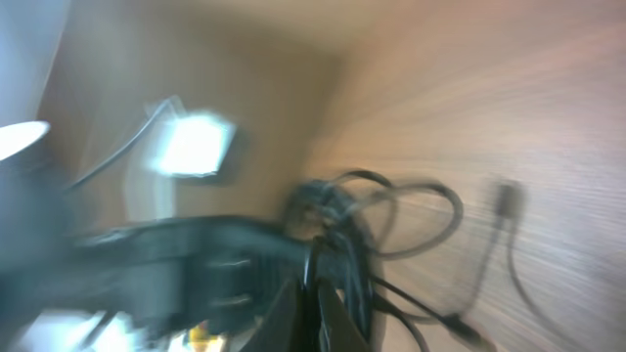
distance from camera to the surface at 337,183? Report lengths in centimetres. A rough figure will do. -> Approx. 59 centimetres
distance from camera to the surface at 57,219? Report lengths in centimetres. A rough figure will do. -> Approx. 17 centimetres
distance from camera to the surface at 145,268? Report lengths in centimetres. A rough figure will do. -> Approx. 16 centimetres
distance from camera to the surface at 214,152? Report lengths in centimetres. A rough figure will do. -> Approx. 19 centimetres
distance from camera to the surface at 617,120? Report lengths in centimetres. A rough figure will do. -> Approx. 19 centimetres
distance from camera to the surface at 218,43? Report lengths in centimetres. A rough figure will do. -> Approx. 93 centimetres
